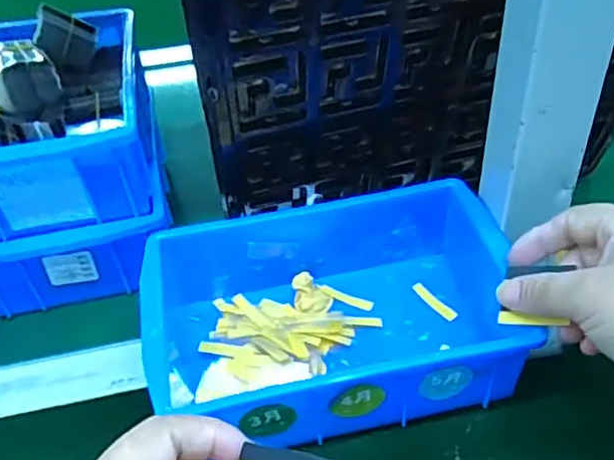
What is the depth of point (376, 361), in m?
0.336
